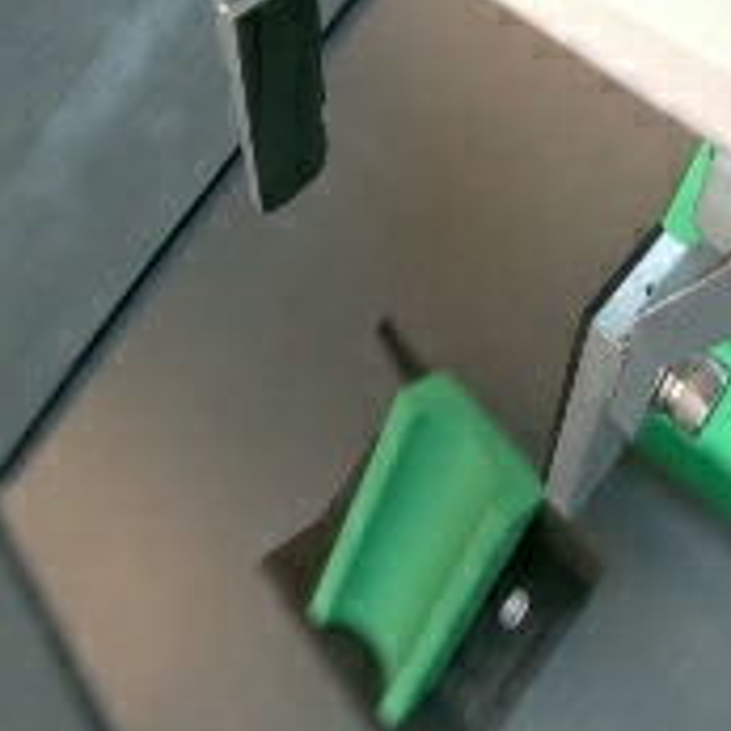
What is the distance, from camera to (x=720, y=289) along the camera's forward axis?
0.318 feet

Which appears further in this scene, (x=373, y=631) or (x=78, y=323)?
(x=78, y=323)

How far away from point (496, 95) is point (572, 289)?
101 millimetres

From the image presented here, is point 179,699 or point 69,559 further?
point 69,559

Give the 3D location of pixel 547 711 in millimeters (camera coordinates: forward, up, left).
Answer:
(298, -122, -85)

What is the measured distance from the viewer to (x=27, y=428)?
16.31 inches

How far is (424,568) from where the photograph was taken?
27.9cm

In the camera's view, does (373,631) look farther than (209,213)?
No

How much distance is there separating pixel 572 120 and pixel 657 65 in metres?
0.309

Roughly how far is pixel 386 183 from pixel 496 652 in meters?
0.207

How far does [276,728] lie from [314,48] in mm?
264

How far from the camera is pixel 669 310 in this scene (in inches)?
4.07

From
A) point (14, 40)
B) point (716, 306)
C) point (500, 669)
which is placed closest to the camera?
point (716, 306)

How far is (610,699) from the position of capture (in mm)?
292

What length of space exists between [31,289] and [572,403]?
36.9 cm

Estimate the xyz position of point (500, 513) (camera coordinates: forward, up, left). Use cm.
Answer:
(23.4, -4.0, -4.9)

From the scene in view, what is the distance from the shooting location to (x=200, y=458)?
380 mm

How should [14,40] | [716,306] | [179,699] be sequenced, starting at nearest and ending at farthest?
[716,306] → [179,699] → [14,40]

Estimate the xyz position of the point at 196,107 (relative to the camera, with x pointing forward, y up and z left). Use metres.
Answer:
(0.408, 0.116, 0.101)

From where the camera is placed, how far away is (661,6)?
0.250 ft

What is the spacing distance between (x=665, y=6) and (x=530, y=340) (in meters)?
0.274

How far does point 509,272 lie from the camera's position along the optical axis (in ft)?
1.169

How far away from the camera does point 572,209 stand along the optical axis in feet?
1.165
